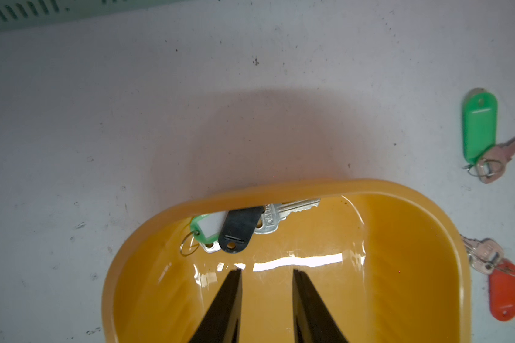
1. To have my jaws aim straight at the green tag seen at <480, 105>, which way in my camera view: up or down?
up
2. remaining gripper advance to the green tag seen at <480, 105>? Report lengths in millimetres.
83
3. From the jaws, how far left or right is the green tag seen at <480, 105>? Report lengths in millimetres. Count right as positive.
151
